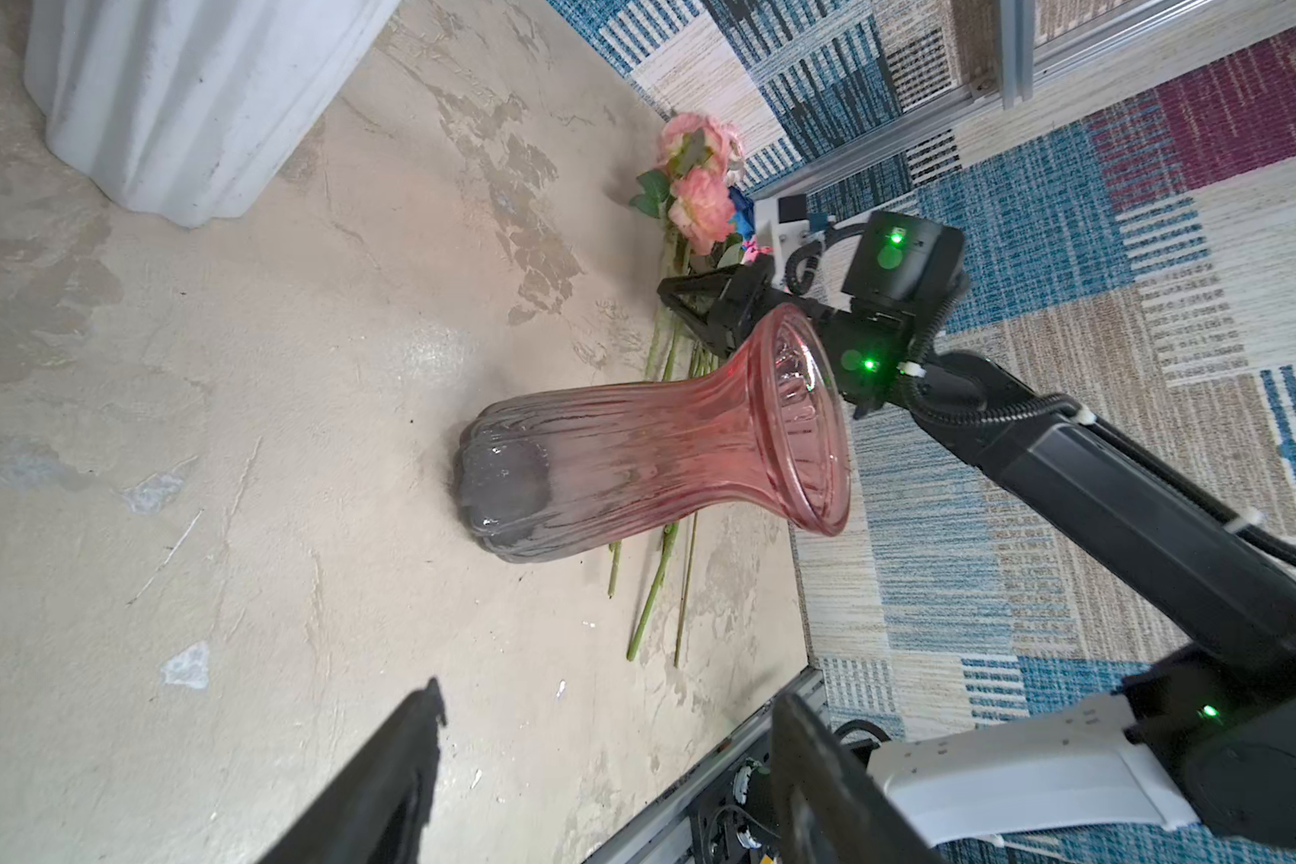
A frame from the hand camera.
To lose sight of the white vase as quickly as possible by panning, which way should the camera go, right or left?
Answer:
Right.
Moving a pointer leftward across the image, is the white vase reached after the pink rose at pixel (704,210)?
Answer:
Yes.
